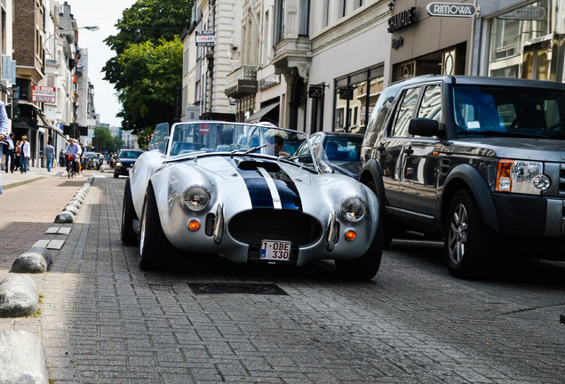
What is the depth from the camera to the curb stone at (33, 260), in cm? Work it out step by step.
Edge pixels: (13, 262), (52, 262)
Real span parallel to the image plane ≈ 31.5 cm
Apparent span = 52 - 13 = 39 px
Focal length ≈ 780 px
Distance from the camera = focal length · real span / apparent span = 780 · 31.5 / 39 = 630.0 cm
